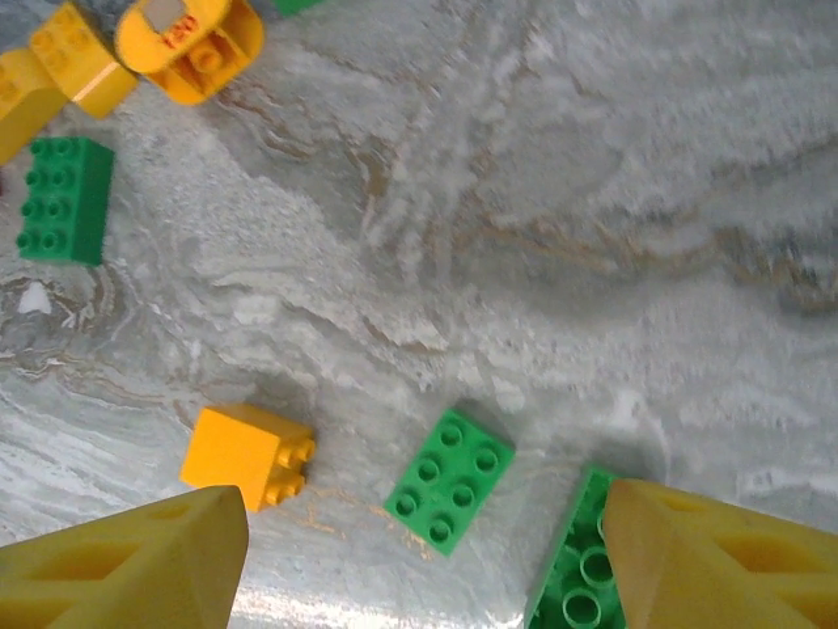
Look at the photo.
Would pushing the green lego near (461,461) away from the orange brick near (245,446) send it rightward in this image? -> yes
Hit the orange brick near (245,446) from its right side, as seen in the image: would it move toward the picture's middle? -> no
